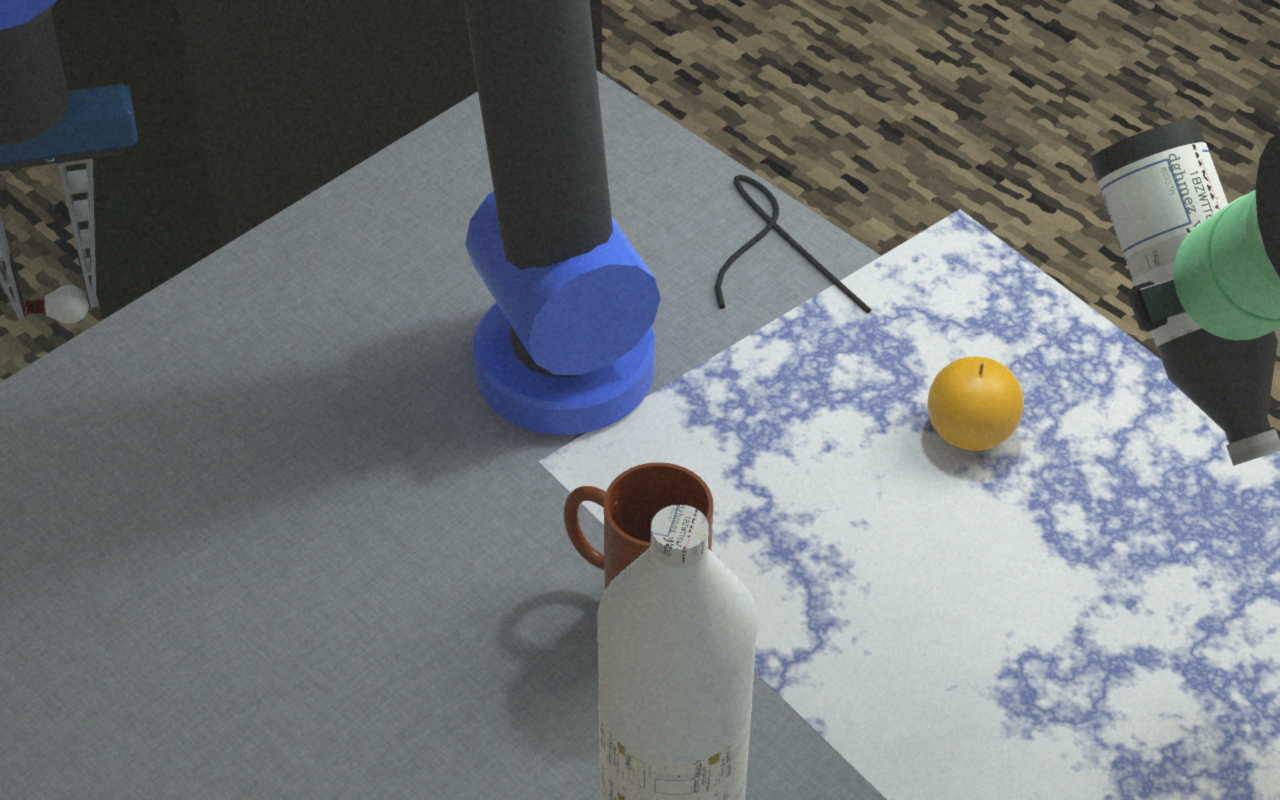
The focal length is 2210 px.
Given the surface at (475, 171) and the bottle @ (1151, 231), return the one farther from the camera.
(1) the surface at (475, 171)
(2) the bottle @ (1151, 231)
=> (1)
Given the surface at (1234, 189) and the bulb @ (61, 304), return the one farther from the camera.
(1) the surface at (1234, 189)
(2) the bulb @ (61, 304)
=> (1)
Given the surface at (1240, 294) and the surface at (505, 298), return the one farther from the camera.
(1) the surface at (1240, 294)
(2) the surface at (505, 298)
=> (2)
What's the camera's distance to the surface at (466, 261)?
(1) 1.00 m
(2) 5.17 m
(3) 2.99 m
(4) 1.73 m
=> (4)
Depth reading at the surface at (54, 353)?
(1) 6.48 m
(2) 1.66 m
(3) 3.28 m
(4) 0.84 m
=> (2)
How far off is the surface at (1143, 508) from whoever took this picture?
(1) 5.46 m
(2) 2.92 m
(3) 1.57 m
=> (3)
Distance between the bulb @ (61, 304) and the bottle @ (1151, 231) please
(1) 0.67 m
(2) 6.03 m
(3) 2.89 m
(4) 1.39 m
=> (1)
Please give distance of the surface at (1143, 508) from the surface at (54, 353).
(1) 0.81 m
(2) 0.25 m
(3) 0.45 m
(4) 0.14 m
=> (1)
